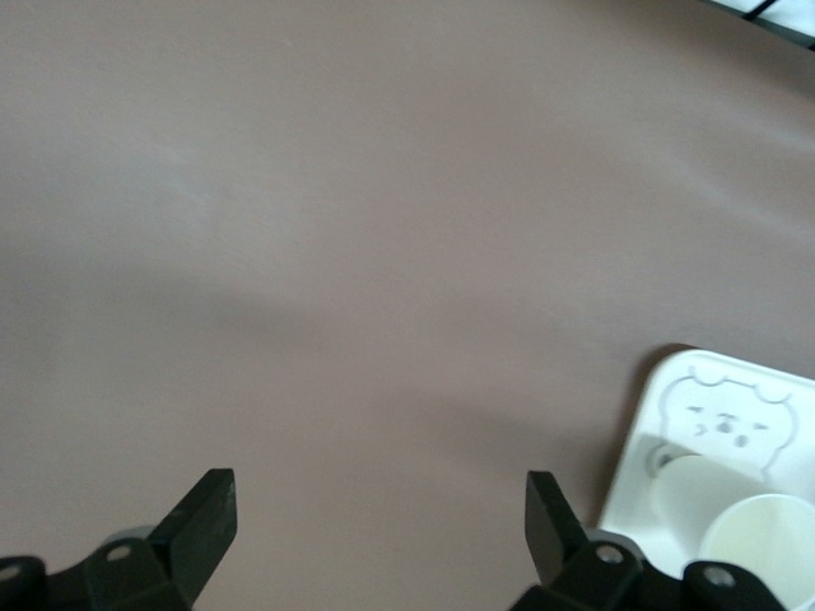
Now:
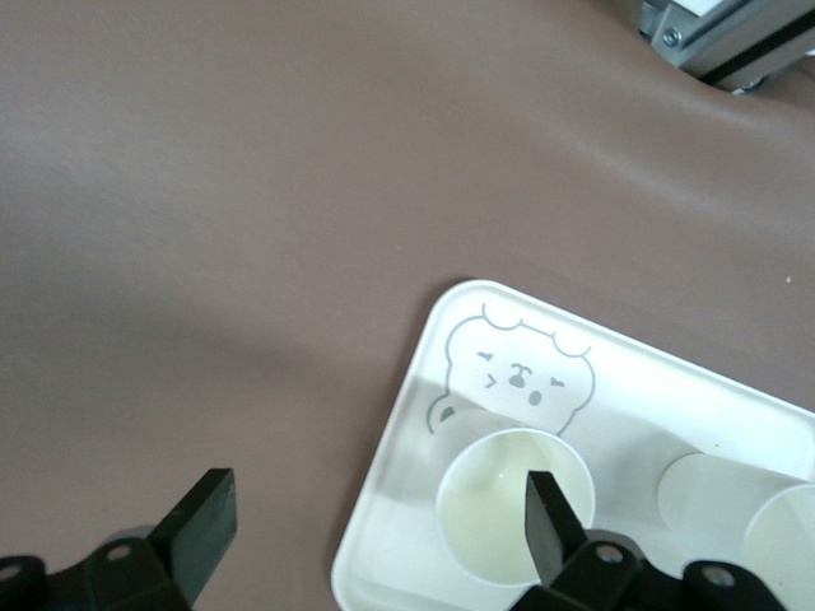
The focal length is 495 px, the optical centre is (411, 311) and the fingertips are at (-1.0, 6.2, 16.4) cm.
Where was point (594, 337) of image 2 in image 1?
[795, 387]
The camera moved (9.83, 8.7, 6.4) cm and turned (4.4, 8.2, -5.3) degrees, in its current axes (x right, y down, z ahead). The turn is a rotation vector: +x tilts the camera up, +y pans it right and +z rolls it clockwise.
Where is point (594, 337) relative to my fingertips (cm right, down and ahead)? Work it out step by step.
Same point in image 1: (795, 387)
Lens distortion: small
Corrected for the turn = (795, 387) rotated by (-4.4, -8.2, 5.3) degrees = (688, 447)
Shift in y = 447 - 337 = 110 px
Pixels from centre = 447 - 311 = 136 px
Depth = (focal length · move down - pixels from centre · move ahead) / shift = (495 · 8.7 - 136 · 6.4) / 110 = (4306.5 - 870.4) / 110 = 3436.1 / 110 = 31.2 cm
Right of the camera = (x - centre x) · depth / focal length = (594 - 411) · 31.2 / 495 = 11.5 cm
Down from the camera = (y - centre y) · depth / focal length = (337 - 311) · 31.2 / 495 = 1.6 cm
Offset = (right, down, depth) - fingertips = (11.5, 1.6, 31.2) - (-1.0, 6.2, 16.4) = (12.5, -4.6, 14.8) cm
If I closed now, would that point be between the fingertips? no
